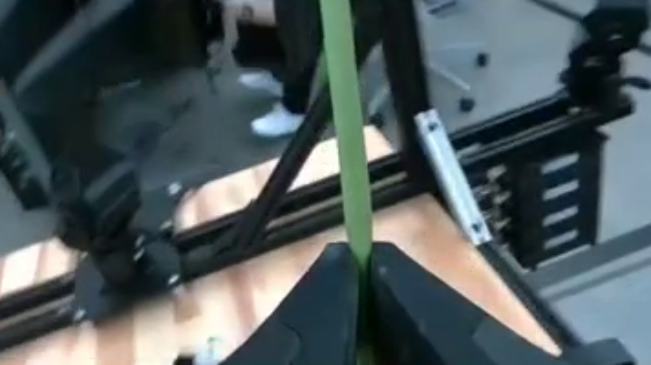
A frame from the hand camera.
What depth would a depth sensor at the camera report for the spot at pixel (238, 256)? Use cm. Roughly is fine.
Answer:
68 centimeters
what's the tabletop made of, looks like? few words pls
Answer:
wood, by the look of it
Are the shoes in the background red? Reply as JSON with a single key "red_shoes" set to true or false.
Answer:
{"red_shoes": false}
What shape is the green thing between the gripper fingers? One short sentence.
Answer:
It's a long, narrow strip.
